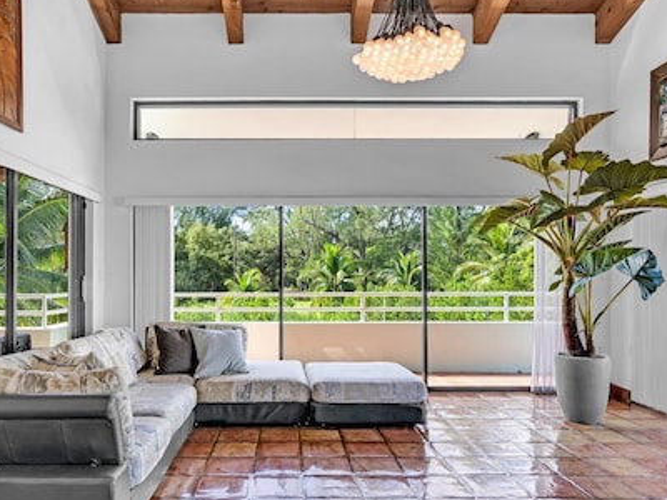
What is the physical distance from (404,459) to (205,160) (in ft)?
12.3

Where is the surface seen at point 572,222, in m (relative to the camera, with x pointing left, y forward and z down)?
(-2.16, 5.53, -0.24)

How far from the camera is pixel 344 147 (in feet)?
21.0

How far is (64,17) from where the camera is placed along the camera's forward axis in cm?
504

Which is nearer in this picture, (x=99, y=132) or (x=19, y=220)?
(x=19, y=220)

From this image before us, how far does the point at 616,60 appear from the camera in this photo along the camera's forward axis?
654 centimetres

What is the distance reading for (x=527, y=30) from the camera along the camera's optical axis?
6.58 m

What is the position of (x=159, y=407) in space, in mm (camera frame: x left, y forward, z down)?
(1160, 3777, 1047)

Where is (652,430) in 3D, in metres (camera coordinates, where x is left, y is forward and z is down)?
(-2.62, 5.02, 1.50)

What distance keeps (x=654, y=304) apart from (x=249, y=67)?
4664 mm

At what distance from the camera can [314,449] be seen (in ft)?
14.0

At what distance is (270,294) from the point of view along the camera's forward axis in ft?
21.7

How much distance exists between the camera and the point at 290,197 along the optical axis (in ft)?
20.7

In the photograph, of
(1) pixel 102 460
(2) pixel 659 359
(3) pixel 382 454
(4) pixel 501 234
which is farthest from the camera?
(4) pixel 501 234

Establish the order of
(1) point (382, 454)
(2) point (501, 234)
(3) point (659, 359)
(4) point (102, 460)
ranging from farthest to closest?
(2) point (501, 234), (3) point (659, 359), (1) point (382, 454), (4) point (102, 460)

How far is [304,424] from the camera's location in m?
4.92

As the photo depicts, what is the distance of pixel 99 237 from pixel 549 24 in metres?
5.36

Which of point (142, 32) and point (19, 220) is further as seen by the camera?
point (142, 32)

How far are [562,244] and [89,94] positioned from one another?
4721 mm

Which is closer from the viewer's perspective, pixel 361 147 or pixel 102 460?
pixel 102 460

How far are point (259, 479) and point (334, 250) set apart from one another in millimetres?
3856

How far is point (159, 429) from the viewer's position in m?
3.36

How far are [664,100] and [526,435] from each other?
3.39m
